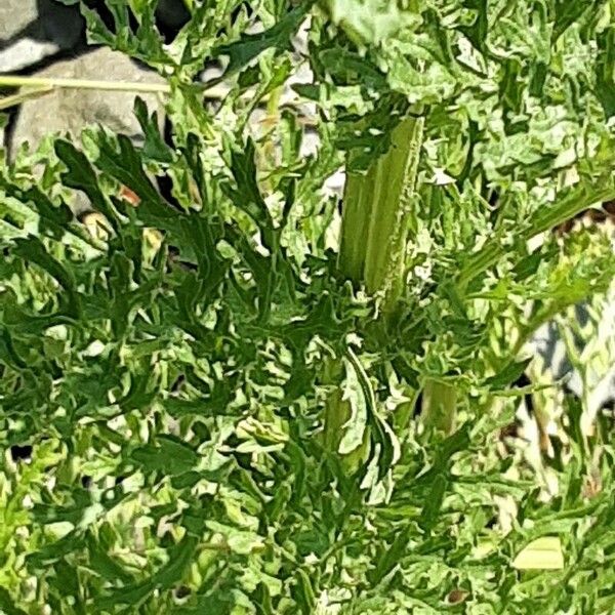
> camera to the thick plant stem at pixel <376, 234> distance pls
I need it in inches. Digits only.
21.8
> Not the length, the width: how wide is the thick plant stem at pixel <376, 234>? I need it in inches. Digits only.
0.6
